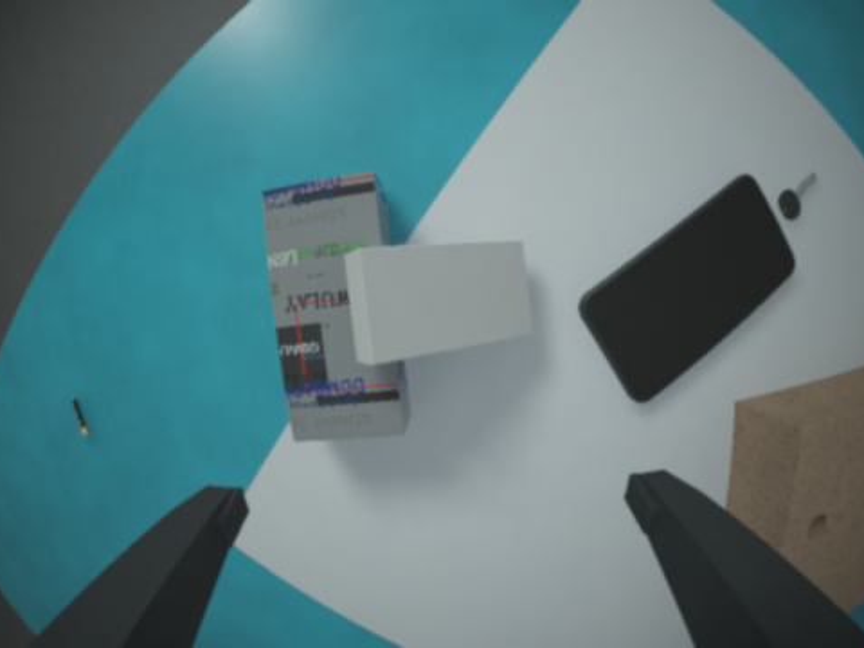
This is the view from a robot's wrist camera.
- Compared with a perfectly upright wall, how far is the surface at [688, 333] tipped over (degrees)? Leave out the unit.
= 90
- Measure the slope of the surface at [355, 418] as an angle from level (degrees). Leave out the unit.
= 0
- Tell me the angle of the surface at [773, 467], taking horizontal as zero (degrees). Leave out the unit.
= 90
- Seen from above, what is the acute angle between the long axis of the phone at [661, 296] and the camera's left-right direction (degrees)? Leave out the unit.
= 35
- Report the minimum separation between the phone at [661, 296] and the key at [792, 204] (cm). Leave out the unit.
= 1.2
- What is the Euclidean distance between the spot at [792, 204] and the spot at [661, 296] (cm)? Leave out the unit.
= 13.2
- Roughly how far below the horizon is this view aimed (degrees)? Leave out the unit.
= 85
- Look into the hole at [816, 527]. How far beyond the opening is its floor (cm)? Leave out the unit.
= 0.8
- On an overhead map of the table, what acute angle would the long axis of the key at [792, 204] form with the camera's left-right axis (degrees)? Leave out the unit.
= 39
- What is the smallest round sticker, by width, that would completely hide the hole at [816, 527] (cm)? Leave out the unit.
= 1.7
